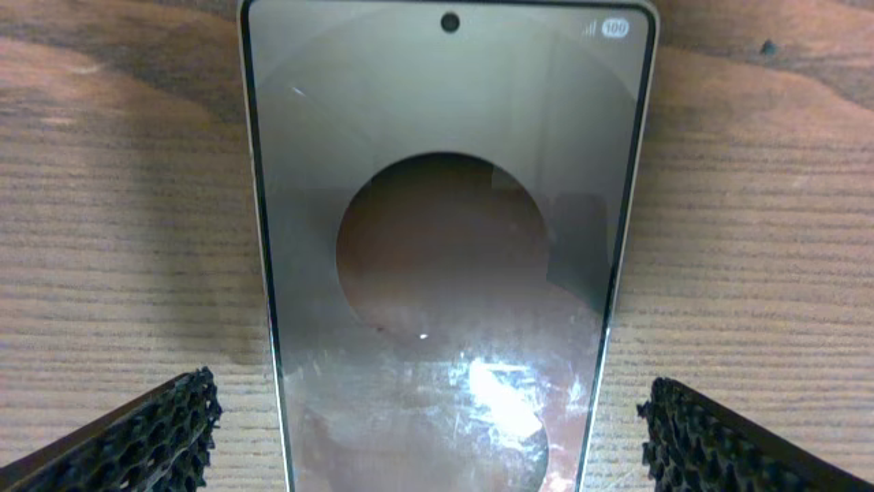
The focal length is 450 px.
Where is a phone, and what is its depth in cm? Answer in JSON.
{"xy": [447, 114], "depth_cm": 8.6}
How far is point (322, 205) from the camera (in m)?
0.091
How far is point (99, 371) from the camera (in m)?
0.110
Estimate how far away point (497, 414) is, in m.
0.111
